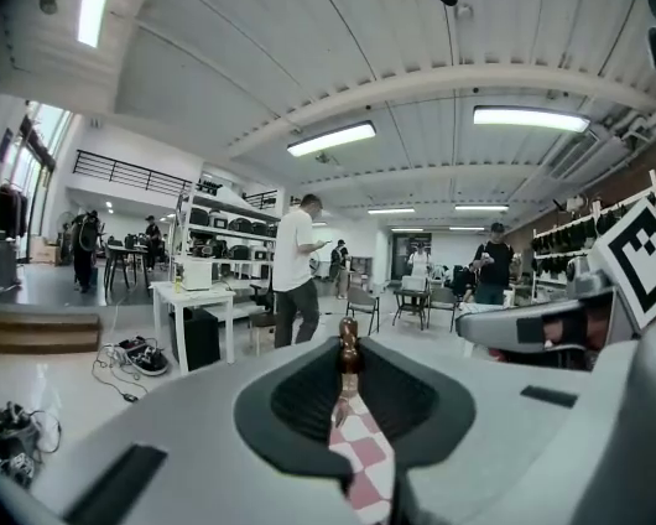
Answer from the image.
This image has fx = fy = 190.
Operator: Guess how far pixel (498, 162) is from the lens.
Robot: Seen from the camera, pixel (498, 162) lies at a depth of 208.4 cm.
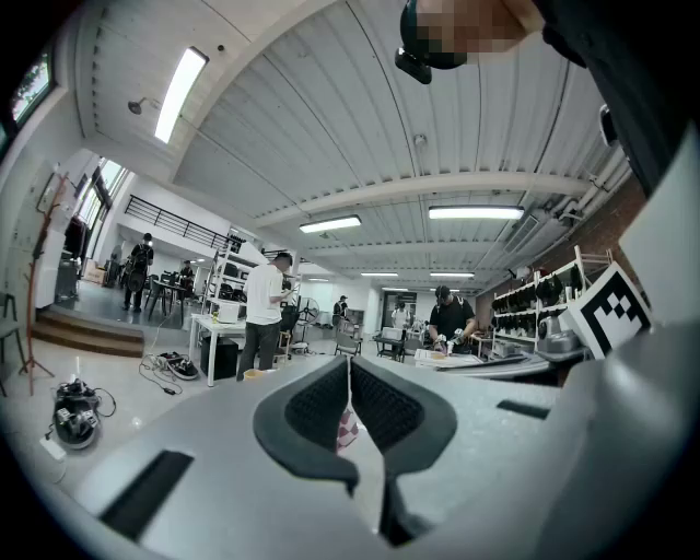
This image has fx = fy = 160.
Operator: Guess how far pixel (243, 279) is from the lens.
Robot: Seen from the camera, pixel (243, 279) lies at a depth of 285.5 cm.
